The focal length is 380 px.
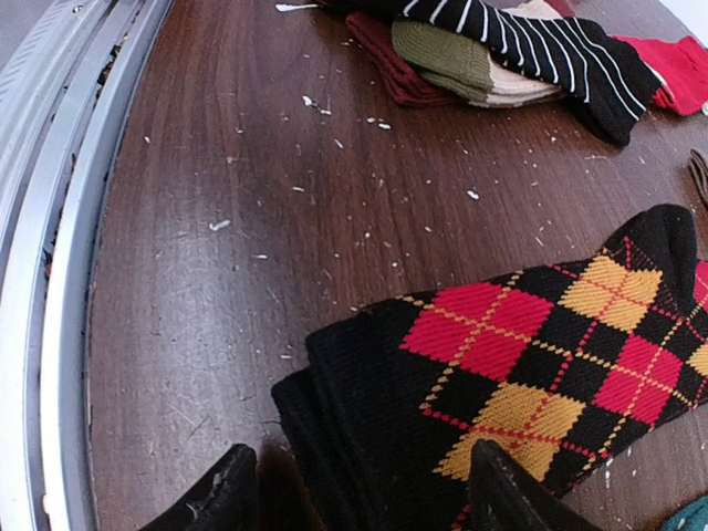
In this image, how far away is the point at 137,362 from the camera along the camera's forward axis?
0.109 meters

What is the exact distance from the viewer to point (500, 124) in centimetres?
17.1

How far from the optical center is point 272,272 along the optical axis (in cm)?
12.8

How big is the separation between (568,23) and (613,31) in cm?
15.6

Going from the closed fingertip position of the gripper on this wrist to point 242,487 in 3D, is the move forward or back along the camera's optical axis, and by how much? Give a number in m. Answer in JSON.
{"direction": "back", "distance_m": 0.017}

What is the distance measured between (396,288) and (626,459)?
11.6cm

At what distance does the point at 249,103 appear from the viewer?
162mm

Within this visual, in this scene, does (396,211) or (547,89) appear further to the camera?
(547,89)

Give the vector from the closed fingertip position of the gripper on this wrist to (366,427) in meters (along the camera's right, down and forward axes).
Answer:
(0.000, -0.010, 0.003)

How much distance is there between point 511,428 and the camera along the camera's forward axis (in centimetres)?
10.2

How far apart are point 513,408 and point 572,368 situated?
0.092 feet

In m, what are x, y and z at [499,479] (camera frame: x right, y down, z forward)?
(0.031, 0.047, 0.069)

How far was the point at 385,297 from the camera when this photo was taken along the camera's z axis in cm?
12.7

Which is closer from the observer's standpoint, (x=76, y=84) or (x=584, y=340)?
(x=584, y=340)

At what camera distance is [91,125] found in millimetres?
150

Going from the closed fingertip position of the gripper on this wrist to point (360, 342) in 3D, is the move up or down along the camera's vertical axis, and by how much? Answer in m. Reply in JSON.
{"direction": "up", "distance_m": 0.032}

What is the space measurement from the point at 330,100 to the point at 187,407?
5.64 inches

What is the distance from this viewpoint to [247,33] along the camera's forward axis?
0.620ft

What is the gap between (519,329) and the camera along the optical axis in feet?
0.380

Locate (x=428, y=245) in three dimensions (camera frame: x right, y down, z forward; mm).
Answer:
(26, -7, 138)

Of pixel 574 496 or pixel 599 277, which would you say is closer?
pixel 574 496

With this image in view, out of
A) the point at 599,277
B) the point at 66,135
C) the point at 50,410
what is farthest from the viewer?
the point at 66,135

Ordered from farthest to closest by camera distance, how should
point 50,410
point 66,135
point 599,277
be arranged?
point 66,135 → point 599,277 → point 50,410

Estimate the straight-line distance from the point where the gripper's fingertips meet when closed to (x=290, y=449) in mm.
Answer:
25

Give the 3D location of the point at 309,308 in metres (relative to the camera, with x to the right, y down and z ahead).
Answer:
(-0.017, 0.015, 0.124)

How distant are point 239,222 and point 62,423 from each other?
10.1 cm

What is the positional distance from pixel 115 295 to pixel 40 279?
42mm
